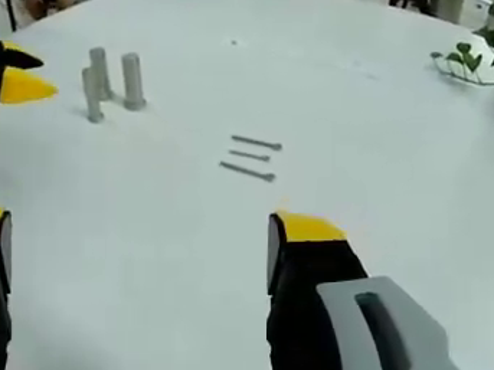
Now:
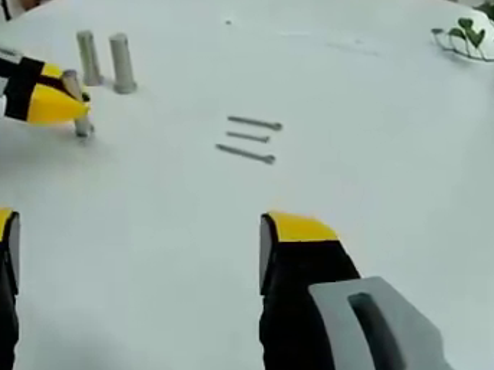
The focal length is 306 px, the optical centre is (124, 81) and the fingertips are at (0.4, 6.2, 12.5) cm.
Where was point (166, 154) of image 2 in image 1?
[172, 169]
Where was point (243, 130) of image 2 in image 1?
[245, 149]
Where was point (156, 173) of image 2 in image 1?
[162, 187]
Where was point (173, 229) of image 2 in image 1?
[178, 240]
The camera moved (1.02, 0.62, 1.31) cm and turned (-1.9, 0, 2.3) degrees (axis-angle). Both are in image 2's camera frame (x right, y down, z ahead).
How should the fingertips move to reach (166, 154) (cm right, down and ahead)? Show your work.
Match in image 1: (172, 169)
Lens distortion: small
With the camera's turn undone = (172, 169) rotated by (1.9, 0, -2.3) degrees = (175, 156)
Parallax in x = 175 - 166 = 9 px, too small to triangulate
Depth by eye ~ 25.3 cm
Right of the camera ~ 3.5 cm
Down from the camera ~ 6.2 cm
Offset = (right, down, depth) - fingertips = (3.5, 6.2, 25.3) - (0.4, 6.2, 12.5) = (3.1, 0.0, 12.8) cm
Between the fingers? no
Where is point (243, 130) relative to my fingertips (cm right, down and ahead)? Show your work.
Match in image 1: (245, 149)
Lens distortion: too large to triangulate
Depth by eye ~ 26.2 cm
Right of the camera ~ 10.8 cm
Down from the camera ~ 4.5 cm
Offset = (right, down, depth) - fingertips = (10.8, 4.5, 26.2) - (0.4, 6.2, 12.5) = (10.4, -1.7, 13.7) cm
Between the fingers? no
